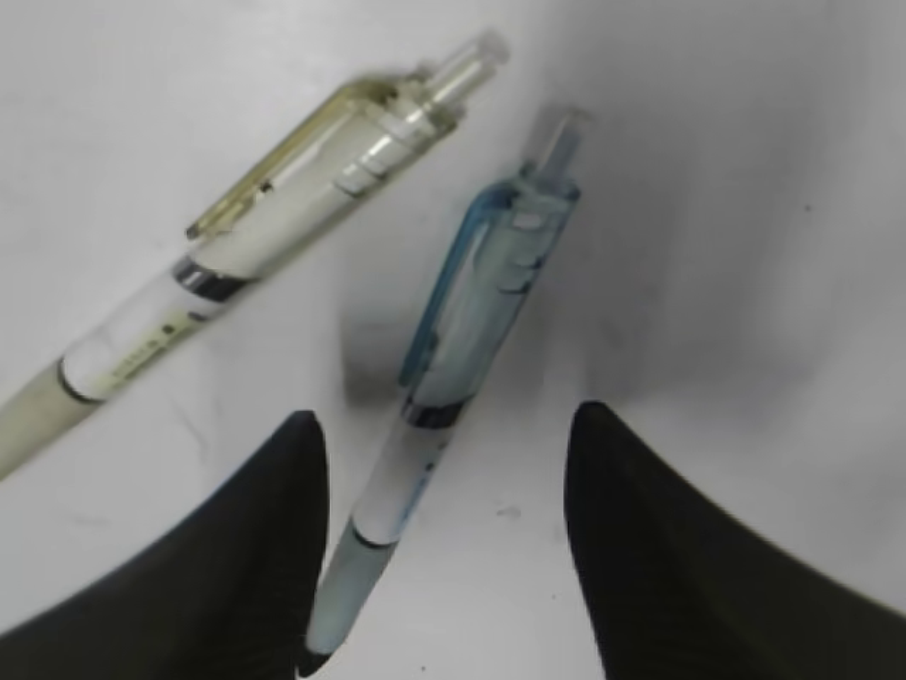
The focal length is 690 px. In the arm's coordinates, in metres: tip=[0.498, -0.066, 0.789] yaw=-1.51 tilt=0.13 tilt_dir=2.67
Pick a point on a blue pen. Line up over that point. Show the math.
Blue pen: pixel (467, 342)
Where the gripper would land: (451, 427)
Error right in the image ≈ 0.003 m
Error up in the image ≈ 0.017 m
Image right, in the arm's axes = (cos(yaw), sin(yaw)) = (cos(-1.51), sin(-1.51)) = (0.061, -0.998)
Image up, in the arm's axes = (-sin(yaw), cos(yaw)) = (0.998, 0.061)
Move = error right * image right + error up * image up = 0.003 * (0.061, -0.998) + 0.017 * (0.998, 0.061) = (0.017, -0.002) m
Goal = tip + move = (0.498, -0.066) + (0.017, -0.002) = (0.515, -0.068) m
Length of the move = sqrt(0.017^2 + (-0.002)^2) = 0.017 m
Lined up before moving (within 0.02 m)? 0.017 < 0.02, so yes
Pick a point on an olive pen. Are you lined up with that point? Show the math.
Olive pen: pixel (271, 213)
Where the gripper would land: (451, 427)
Error right in the image ≈ -0.029 m
Error up in the image ≈ 0.040 m
Image right, in the arm's axes = (cos(yaw), sin(yaw)) = (cos(-1.51), sin(-1.51)) = (0.061, -0.998)
Image up, in the arm's axes = (-sin(yaw), cos(yaw)) = (0.998, 0.061)
Move = error right * image right + error up * image up = -0.029 * (0.061, -0.998) + 0.040 * (0.998, 0.061) = (0.038, 0.031) m
Goal = tip + move = (0.498, -0.066) + (0.038, 0.031) = (0.536, -0.035) m
Length of the move = sqrt(0.038^2 + 0.031^2) = 0.049 m
Lined up (within 0.02 m)? 0.049 >= 0.02, so no
